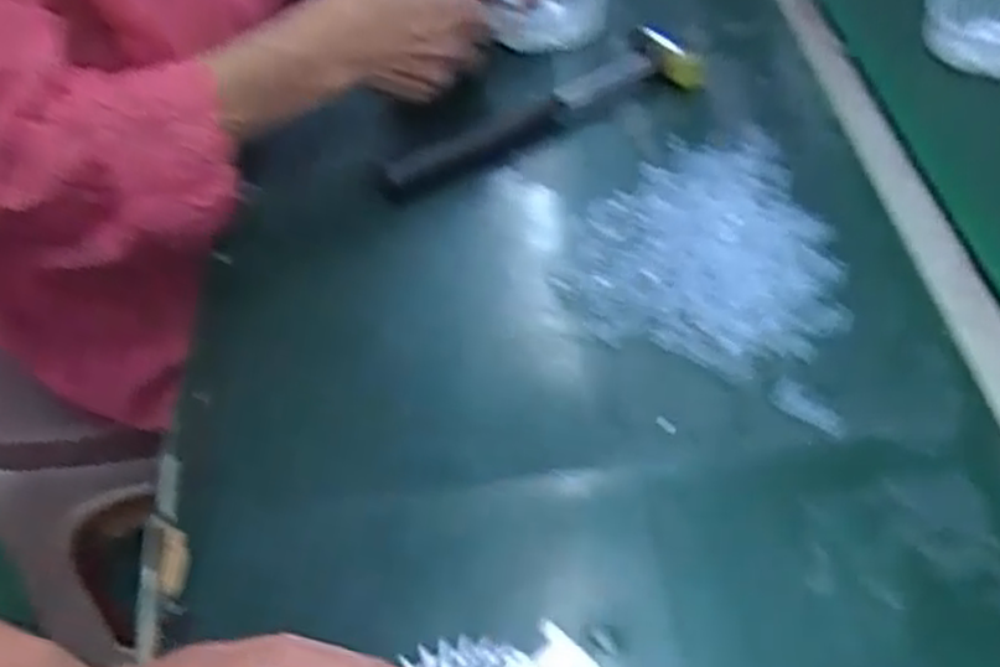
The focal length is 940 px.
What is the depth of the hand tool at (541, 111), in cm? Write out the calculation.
Opposite edges: (378, 176), (699, 55)
Physical span across the view ~ 23.5 cm
Apparent span = sqrt((699 - 378)**2 + (176 - 55)**2) = 343 px
Depth = focal length * physical span / apparent span = 940 * 23.5 / 343 = 64.4 cm
